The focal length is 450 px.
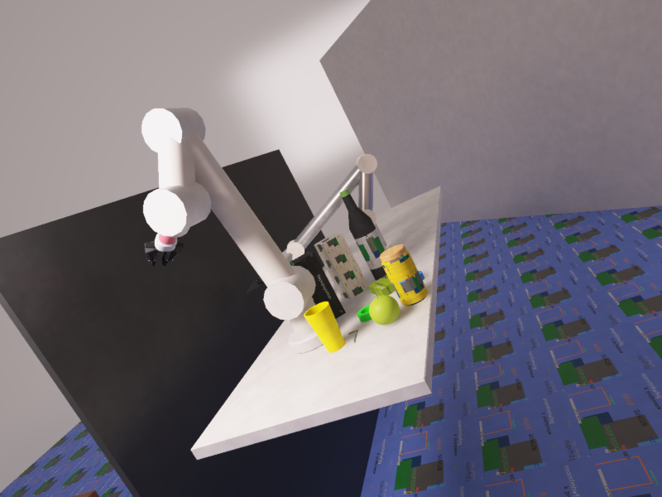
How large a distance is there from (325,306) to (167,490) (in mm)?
600

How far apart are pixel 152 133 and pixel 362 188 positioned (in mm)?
752

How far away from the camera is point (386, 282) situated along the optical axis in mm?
1277

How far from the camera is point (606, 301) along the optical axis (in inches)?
92.69

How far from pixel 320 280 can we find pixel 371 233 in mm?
241

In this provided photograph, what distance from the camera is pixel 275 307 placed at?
45.17 inches

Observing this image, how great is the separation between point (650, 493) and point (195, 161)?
5.297 ft

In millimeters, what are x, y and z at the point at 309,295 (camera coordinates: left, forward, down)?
(57, 1169, 121)

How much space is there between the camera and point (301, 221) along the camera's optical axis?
2500 millimetres

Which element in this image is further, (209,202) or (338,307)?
(338,307)

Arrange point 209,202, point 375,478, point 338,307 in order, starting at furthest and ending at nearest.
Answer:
point 375,478, point 338,307, point 209,202

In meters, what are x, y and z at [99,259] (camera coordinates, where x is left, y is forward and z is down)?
(0.616, 1.199, 0.030)

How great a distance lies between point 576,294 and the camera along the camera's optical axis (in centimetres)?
255.1

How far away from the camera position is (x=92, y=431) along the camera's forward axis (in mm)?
1011

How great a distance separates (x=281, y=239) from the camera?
2.196 meters

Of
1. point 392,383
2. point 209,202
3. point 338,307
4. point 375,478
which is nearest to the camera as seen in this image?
point 392,383

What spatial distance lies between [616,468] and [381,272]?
1009mm

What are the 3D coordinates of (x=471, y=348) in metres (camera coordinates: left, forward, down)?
(-0.798, 2.563, 0.568)

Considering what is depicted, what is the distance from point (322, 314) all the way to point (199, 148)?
19.77 inches

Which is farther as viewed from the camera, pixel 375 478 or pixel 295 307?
pixel 375 478

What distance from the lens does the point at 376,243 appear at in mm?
1395

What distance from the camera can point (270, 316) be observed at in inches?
72.16
